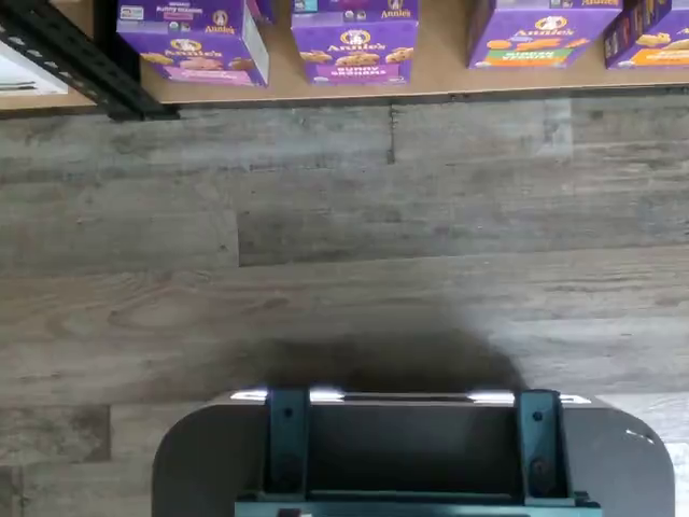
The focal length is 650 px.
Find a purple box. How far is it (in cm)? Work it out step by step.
Position in the image: (350, 40)
Opposite edges: (296, 42), (416, 42)
Size in pixels = 416 - 296 = 120 px
True size ≈ 13.8 cm
Depth = focal length * true size / size in pixels = 650 * 13.8 / 120 = 74.8 cm
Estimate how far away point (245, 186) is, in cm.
97.7
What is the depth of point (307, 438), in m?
0.602
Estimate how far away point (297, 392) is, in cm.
61.2
